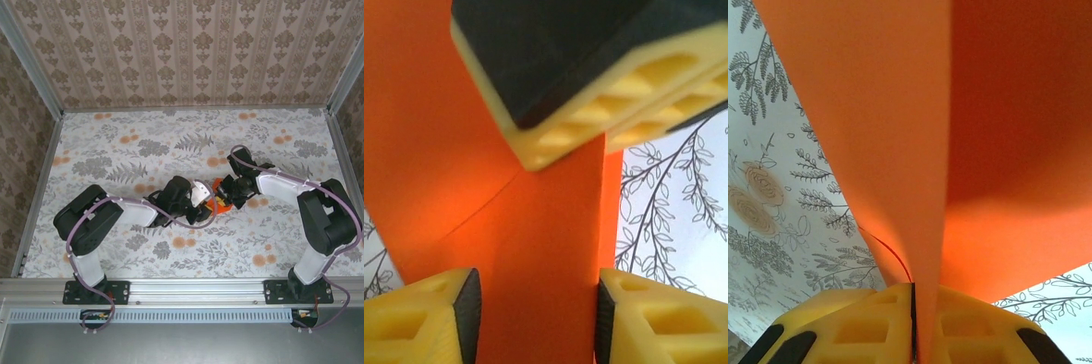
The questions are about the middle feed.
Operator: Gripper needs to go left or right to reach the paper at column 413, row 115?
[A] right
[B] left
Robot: [B] left
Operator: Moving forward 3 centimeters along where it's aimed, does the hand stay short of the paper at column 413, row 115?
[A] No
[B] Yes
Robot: [B] Yes
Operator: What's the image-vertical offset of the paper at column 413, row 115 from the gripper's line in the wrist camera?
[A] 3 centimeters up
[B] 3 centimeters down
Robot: [A] 3 centimeters up
